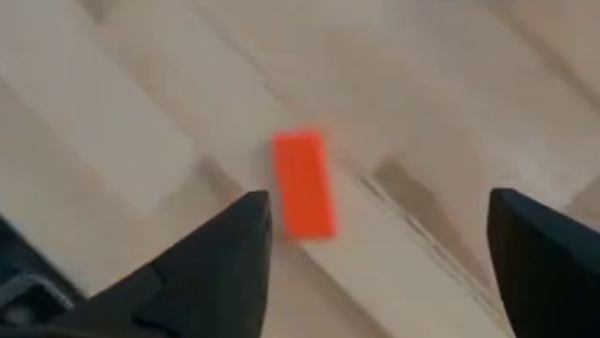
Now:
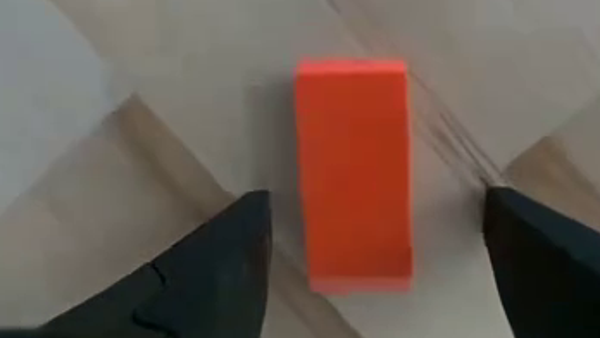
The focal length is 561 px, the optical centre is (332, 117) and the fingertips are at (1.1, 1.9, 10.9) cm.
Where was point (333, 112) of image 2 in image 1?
[289, 159]
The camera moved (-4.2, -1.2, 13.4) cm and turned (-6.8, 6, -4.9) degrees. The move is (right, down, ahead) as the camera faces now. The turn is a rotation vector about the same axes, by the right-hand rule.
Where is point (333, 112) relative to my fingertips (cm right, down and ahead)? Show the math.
In image 1: (289, 159)
Lens distortion: small
Corrected for the turn = (289, 159) rotated by (6.8, -6, 4.9) degrees = (229, 86)
Disparity in x = 229 - 333 = -104 px
Pixels from centre = 229 - 332 = -103 px
Depth = (focal length × move right - pixels from centre × move ahead) / disparity = (561 × (-4.2) - (-103) × 13.4) / (-104) = (-2356.2 - (-1380.2)) / (-104) = -976 / (-104) = 9.4 cm
Right of the camera = (x - centre x) × depth / focal length = (333 - 332) × 9.4 / 561 = 0.0 cm
Down from the camera = (y - centre y) × depth / focal length = (112 - 117) × 9.4 / 561 = -0.1 cm
Offset = (right, down, depth) - fingertips = (0.0, -0.1, 9.4) - (1.1, 1.9, 10.9) = (-1.1, -2.0, -1.5) cm
Would the fingertips close on that exact spot? no
